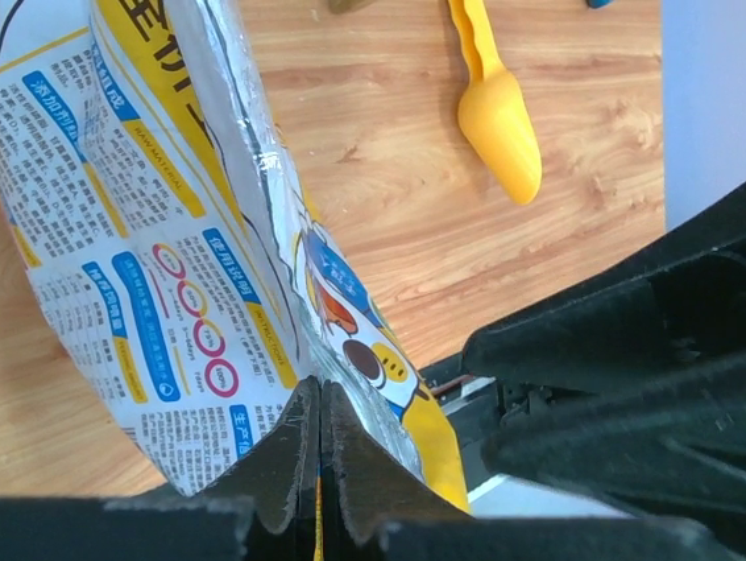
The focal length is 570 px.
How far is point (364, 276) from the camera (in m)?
0.493
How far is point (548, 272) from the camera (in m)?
0.636
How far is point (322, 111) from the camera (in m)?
0.449
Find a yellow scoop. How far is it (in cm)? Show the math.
Position in the image: (494, 124)
Edge pixels: (457, 111), (520, 91)
Span in pixels = √((520 - 457)² + (111 - 91)²) = 66 px
Actual span ≈ 5.4 cm
Distance = focal length · actual span / span in pixels = 570 · 5.4 / 66 = 46.6 cm
